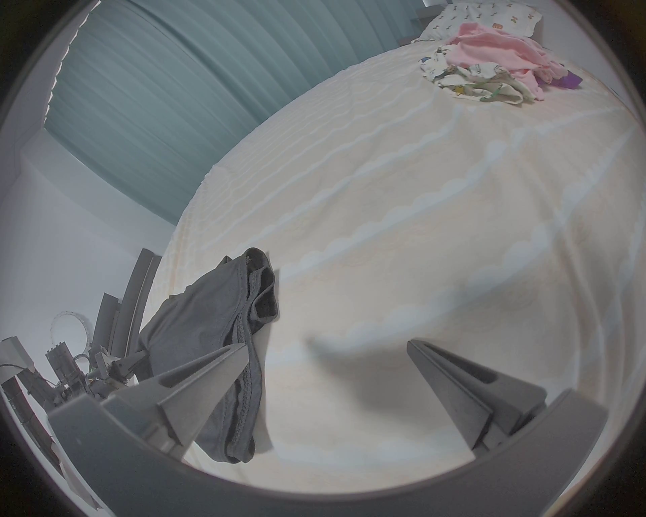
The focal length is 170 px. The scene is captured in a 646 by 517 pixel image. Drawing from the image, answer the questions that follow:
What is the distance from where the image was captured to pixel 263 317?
0.492 ft

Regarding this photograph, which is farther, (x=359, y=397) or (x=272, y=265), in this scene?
(x=272, y=265)

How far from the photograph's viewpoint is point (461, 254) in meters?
0.094

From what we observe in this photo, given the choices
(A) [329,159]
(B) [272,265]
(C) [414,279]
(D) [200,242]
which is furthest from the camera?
(D) [200,242]

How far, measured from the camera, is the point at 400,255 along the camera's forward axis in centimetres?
11.7

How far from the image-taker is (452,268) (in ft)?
0.309

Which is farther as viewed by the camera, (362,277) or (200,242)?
(200,242)

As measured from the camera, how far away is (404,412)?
71 millimetres

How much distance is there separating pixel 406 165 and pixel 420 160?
14 millimetres

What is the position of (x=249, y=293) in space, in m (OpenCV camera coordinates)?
(-0.076, 0.035, 0.172)

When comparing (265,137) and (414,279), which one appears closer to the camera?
(414,279)

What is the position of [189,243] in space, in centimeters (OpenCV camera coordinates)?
(-37.9, -4.4, 42.3)

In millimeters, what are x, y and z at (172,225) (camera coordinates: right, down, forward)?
(-1923, -426, 1780)

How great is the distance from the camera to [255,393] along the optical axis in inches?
4.64

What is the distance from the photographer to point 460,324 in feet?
0.258

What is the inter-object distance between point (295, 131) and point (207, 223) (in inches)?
12.94

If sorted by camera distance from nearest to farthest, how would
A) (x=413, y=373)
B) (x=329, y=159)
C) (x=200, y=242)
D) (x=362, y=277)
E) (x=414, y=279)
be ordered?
1. (x=413, y=373)
2. (x=414, y=279)
3. (x=362, y=277)
4. (x=329, y=159)
5. (x=200, y=242)

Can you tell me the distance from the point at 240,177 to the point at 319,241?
403mm

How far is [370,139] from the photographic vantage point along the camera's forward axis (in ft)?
0.650

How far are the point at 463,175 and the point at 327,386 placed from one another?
19.2cm

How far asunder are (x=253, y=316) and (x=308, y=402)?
3.49 inches

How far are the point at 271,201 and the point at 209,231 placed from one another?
220mm

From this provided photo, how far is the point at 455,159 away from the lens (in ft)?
0.399
